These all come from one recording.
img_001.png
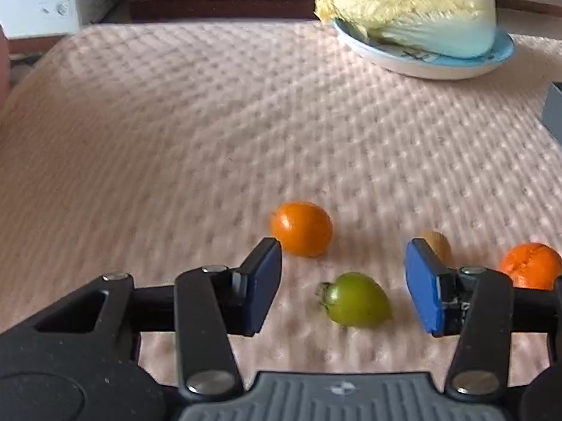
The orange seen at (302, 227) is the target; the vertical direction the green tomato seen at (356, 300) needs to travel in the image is up.
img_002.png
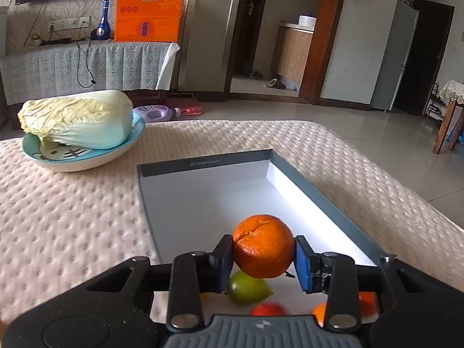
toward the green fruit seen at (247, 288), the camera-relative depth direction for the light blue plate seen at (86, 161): closer
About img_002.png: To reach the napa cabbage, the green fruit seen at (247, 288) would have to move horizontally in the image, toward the left.
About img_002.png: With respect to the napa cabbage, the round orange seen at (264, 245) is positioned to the right in the frame.
